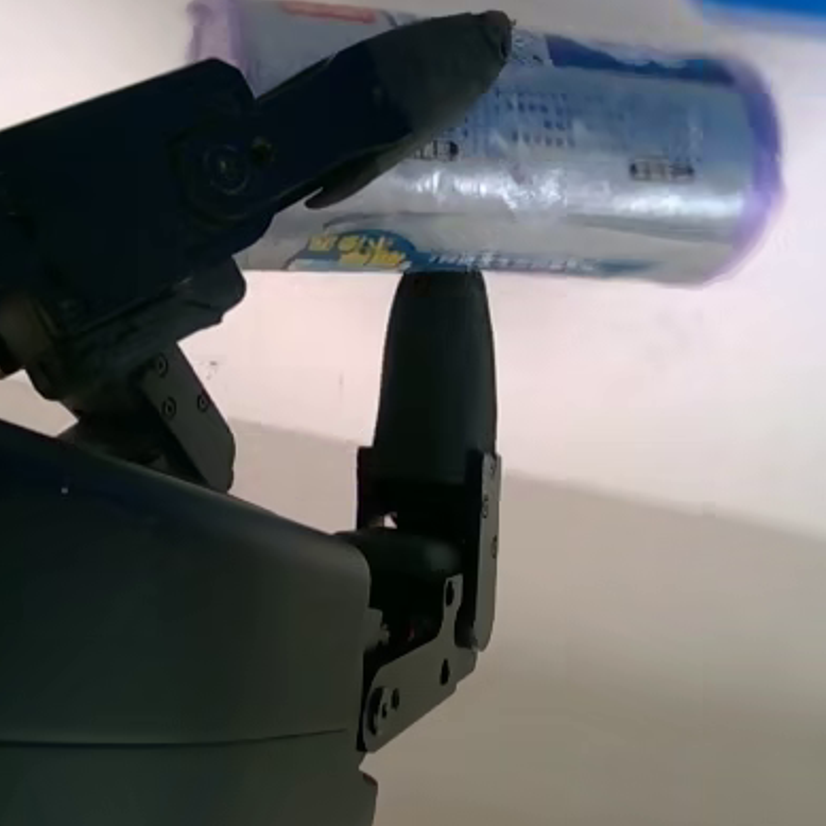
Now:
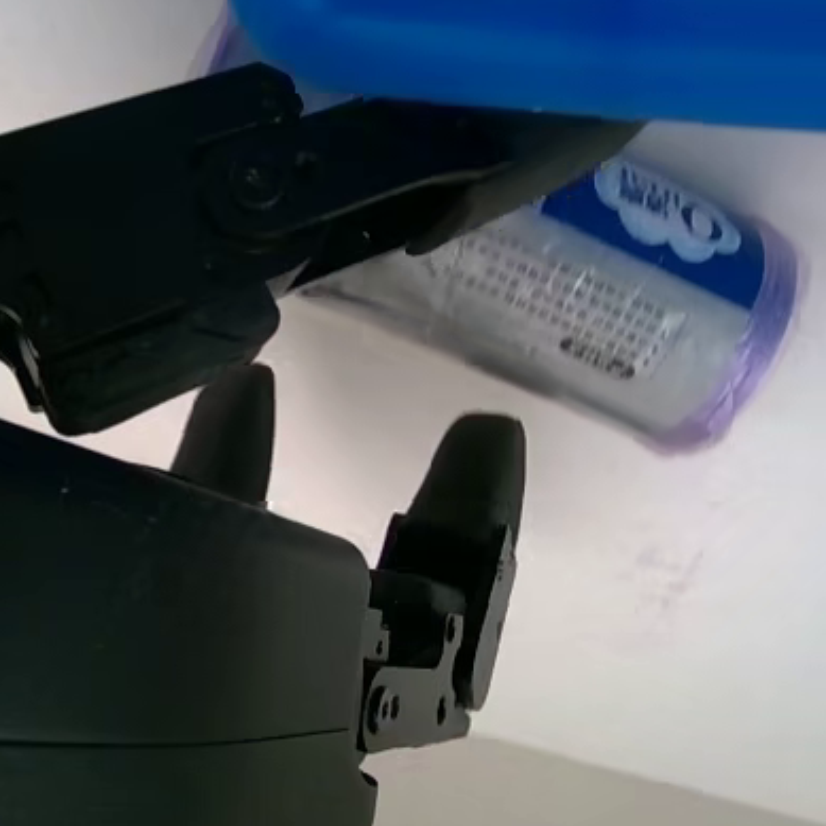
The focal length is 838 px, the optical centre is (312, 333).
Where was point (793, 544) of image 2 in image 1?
[791, 311]
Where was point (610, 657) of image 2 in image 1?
[601, 402]
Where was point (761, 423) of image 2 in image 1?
[804, 215]
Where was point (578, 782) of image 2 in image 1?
[541, 501]
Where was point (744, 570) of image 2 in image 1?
[743, 331]
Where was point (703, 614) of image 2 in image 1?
[695, 367]
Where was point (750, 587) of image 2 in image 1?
[743, 344]
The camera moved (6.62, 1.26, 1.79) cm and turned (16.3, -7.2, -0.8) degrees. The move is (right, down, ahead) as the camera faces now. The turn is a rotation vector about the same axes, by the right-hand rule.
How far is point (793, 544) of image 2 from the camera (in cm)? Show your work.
Same point in image 1: (791, 311)
Lens distortion: small
With the camera's turn undone = (791, 311) rotated by (-16.3, 7.2, 0.8) degrees = (963, 572)
Parallax in x = 963 - 793 = 170 px
Pixels from centre = 963 - 312 = 651 px
Depth = (focal length * move right - pixels from centre * move ahead) / parallax = (838 * 6.62 - 651 * 1.79) / 170 = (5547.56 - 1165.29) / 170 = 4382.27 / 170 = 25.8 cm
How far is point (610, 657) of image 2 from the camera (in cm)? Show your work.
Same point in image 1: (601, 402)
Lens distortion: small
With the camera's turn undone = (601, 402) rotated by (-16.3, 7.2, 0.8) degrees = (748, 672)
Parallax in x = 748 - 610 = 138 px
Pixels from centre = 748 - 312 = 436 px
Depth = (focal length * move right - pixels from centre * move ahead) / parallax = (838 * 6.62 - 436 * 1.79) / 138 = (5547.56 - 780.44) / 138 = 4767.12 / 138 = 34.5 cm
